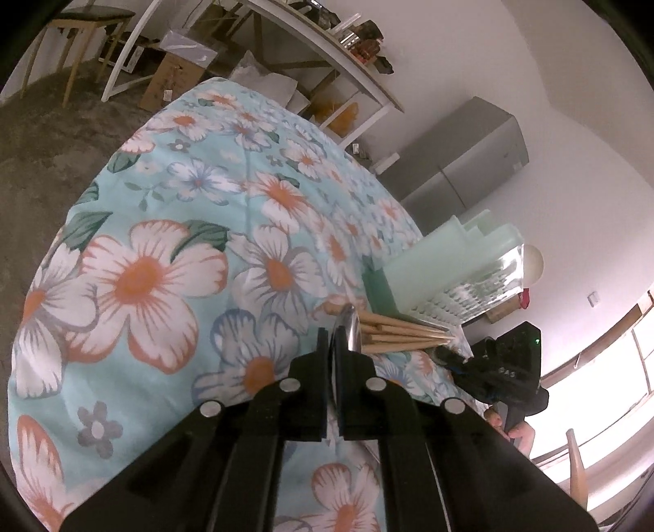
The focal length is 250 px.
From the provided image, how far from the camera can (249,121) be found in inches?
9.28

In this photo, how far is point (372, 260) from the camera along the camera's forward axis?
9.79 inches

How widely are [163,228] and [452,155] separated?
7.549 ft

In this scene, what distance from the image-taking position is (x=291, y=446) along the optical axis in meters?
0.09

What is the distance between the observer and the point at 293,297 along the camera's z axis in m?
0.13

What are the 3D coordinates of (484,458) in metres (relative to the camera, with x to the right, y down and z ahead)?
(0.040, 0.048, 0.042)

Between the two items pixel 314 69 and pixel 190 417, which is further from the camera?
pixel 314 69

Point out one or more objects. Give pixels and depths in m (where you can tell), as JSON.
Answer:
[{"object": "floral cloth", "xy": [171, 230], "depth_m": 0.098}, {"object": "wooden chopsticks", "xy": [399, 333], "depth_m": 0.185}, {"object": "thin metal utensil", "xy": [348, 328]}]

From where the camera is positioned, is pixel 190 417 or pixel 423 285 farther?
pixel 423 285

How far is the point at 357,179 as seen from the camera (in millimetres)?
368

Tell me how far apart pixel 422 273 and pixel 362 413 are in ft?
0.47

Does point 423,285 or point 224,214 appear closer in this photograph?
point 224,214

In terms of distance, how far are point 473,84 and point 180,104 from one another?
2.81 metres

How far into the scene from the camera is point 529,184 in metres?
1.80

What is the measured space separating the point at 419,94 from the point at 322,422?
2619mm

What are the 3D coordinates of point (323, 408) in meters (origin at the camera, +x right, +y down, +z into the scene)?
(-0.001, 0.042, 0.072)

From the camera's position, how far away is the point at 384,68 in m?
1.55

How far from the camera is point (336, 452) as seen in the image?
0.10 metres
